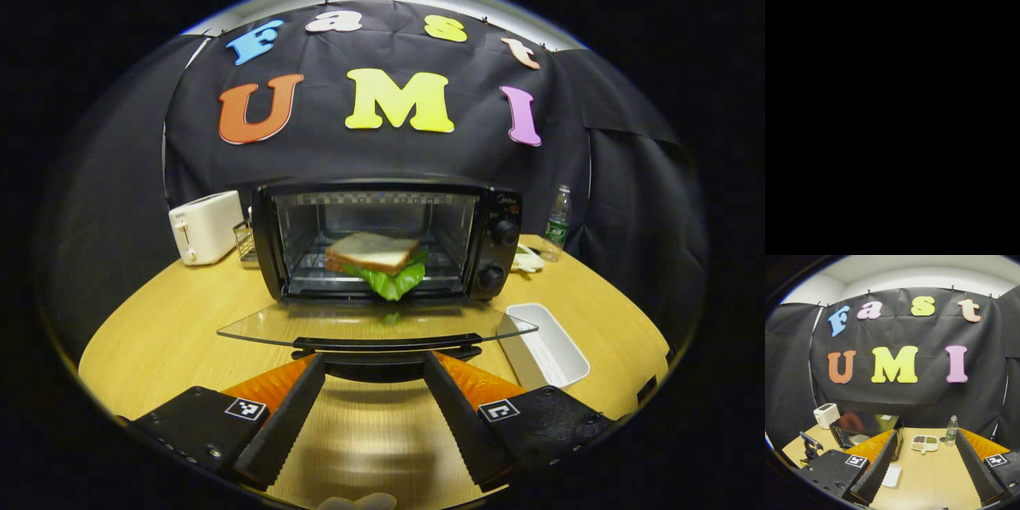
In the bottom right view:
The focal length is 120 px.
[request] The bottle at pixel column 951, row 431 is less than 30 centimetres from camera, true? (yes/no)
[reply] no
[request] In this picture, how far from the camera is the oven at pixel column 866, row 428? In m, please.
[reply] 0.501 metres
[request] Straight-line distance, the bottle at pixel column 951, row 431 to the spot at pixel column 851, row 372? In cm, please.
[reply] 87.6 centimetres
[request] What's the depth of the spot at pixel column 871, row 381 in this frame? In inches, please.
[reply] 36.5 inches
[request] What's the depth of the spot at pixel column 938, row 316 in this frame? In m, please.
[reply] 0.752 metres
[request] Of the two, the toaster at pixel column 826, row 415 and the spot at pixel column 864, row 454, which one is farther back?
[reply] the toaster at pixel column 826, row 415
